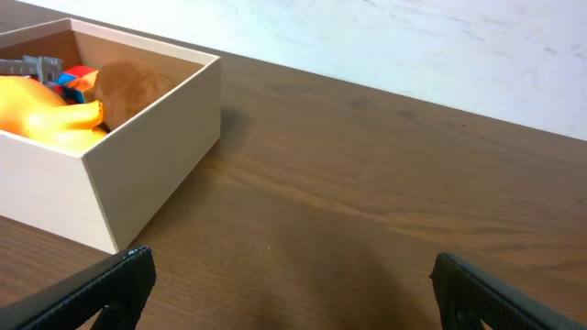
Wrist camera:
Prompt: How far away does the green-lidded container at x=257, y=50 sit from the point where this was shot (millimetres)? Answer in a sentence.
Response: This image doesn't seem to have a green-lidded container in it.

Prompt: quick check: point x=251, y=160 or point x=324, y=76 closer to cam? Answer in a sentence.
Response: In the depth comparison of point x=251, y=160 and point x=324, y=76, the closer one is point x=251, y=160.

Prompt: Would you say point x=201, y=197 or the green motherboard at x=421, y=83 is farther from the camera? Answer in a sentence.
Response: I don't see any green motherboard in this image.

